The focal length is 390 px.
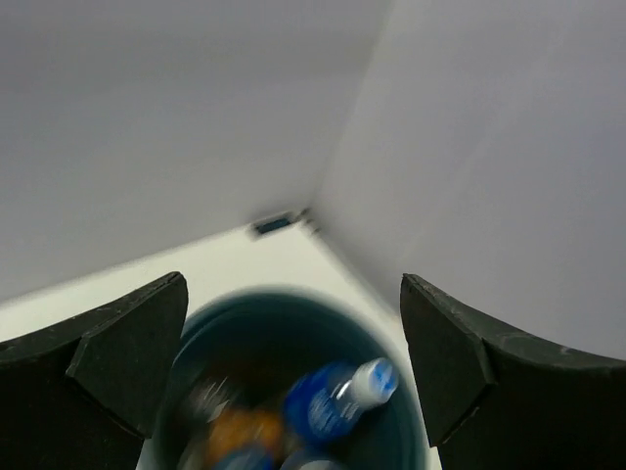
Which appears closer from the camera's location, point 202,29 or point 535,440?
point 535,440

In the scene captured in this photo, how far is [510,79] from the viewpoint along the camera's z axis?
0.490 meters

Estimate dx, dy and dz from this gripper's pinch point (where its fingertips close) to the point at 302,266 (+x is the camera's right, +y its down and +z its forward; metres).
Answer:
(0.000, 0.037, 0.590)

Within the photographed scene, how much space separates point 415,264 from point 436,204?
0.123 metres

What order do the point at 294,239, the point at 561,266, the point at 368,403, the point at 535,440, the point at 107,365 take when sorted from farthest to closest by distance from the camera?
the point at 294,239 > the point at 561,266 > the point at 368,403 > the point at 107,365 > the point at 535,440

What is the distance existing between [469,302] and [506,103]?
1.010 feet

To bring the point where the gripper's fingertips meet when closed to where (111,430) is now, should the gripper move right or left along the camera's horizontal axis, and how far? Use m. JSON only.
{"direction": "left", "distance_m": 0.042}

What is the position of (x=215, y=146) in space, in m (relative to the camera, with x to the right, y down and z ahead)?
(-0.135, -0.138, 0.575)

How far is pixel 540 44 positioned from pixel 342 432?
1.598ft

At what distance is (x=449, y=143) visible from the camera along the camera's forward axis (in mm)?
574

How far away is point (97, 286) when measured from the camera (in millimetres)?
587

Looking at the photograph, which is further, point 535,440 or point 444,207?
point 444,207

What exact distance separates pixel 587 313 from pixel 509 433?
55.4 cm

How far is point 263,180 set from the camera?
702mm

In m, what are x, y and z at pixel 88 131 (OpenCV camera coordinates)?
(-0.249, -0.123, 0.437)

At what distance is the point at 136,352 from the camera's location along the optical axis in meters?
0.106

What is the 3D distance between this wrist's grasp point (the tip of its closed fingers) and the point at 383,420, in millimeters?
257

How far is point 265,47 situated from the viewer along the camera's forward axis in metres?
0.510

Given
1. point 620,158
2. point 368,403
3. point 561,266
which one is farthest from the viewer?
point 561,266

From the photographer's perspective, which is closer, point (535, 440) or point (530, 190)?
point (535, 440)

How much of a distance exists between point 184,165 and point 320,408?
39.1 centimetres

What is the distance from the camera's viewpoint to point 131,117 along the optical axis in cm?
45.8

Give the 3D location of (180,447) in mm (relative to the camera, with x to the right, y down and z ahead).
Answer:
(-112, 188, 341)

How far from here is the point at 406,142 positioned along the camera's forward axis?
626 millimetres

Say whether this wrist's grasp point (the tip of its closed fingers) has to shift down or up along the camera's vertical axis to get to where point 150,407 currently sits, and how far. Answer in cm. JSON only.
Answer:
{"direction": "down", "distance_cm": 3.5}

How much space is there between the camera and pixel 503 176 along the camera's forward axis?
1.741ft
